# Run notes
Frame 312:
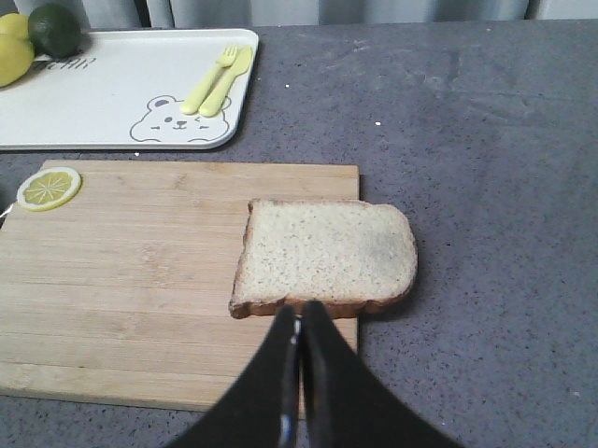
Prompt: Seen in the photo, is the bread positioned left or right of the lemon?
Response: Right

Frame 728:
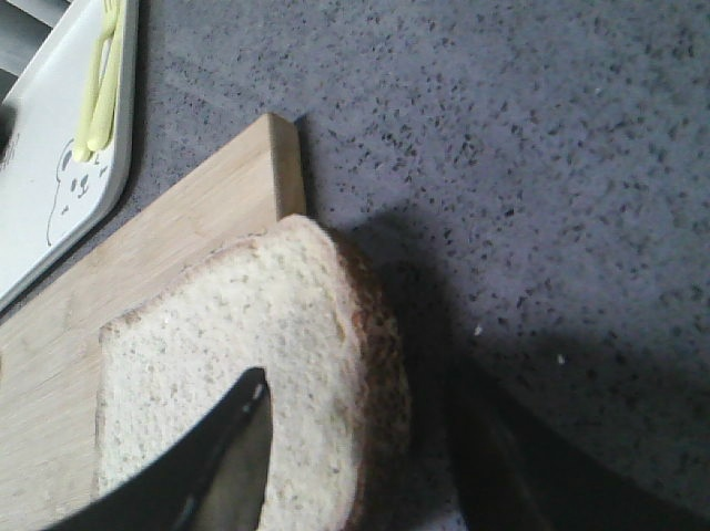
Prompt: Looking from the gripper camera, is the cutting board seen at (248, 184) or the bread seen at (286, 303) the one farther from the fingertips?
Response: The cutting board

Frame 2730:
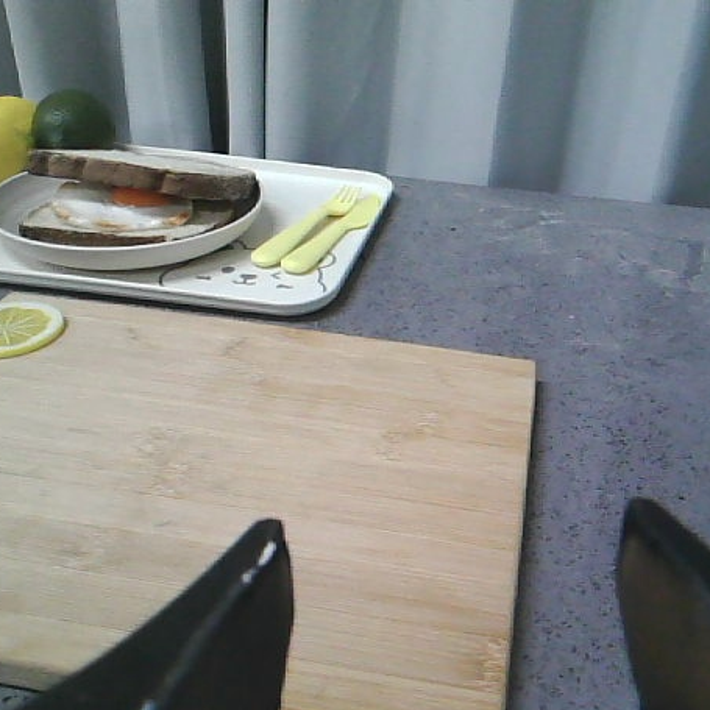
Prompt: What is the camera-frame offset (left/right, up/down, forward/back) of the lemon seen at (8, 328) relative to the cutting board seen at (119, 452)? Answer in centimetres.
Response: 9.4 cm to the left, 6.0 cm up, 7.6 cm forward

